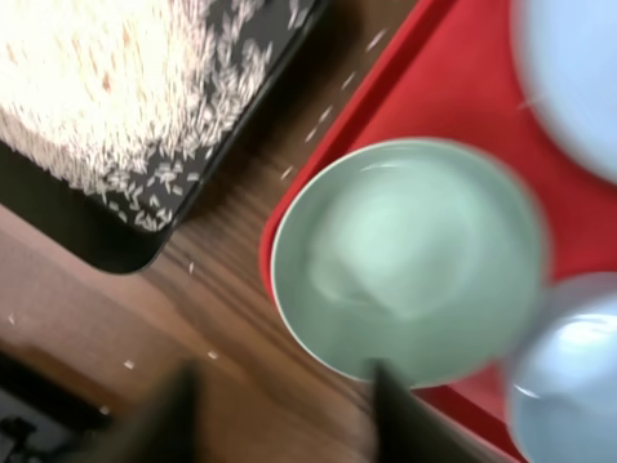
- how much the gripper must go left-right, up-down and front-back for touching the red tray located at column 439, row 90?
- right 7.6 centimeters, then up 4.4 centimeters, then forward 14.5 centimeters
